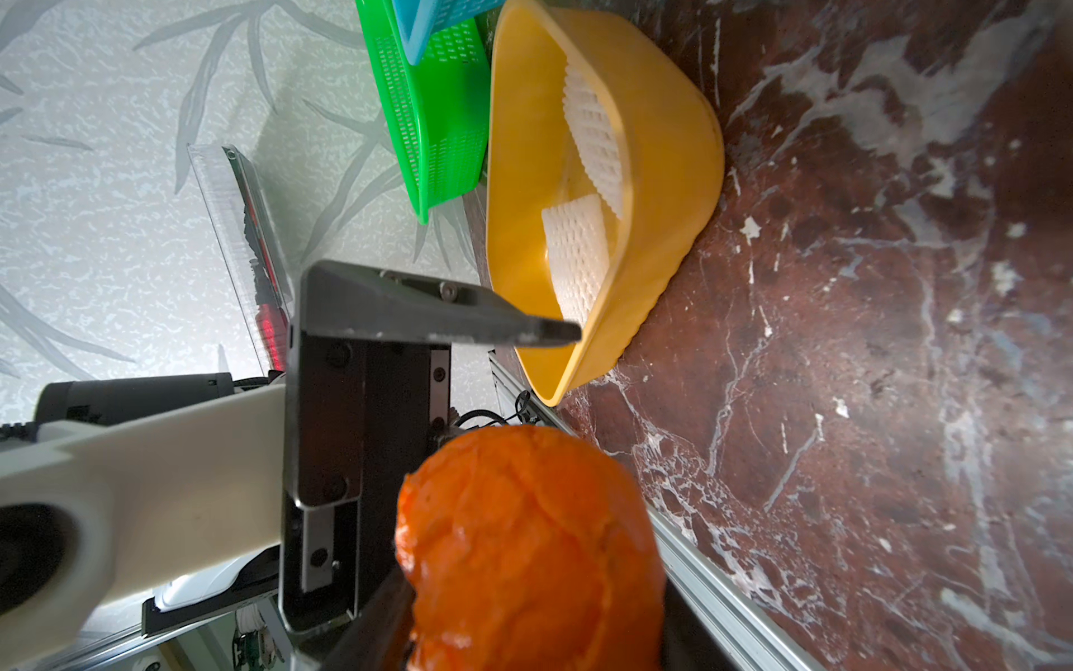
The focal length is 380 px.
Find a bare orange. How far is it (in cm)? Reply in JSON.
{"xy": [528, 546], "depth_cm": 6.2}
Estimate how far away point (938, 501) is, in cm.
13.6
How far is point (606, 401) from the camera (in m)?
0.364
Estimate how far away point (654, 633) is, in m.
0.066
